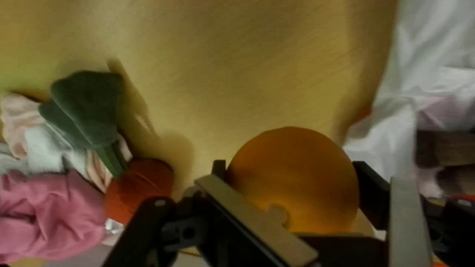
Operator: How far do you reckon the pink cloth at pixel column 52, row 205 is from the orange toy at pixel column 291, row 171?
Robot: Approx. 30.4cm
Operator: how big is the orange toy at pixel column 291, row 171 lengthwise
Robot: Approx. 6.4cm
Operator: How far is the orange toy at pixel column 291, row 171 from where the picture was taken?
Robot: Approx. 12.8cm
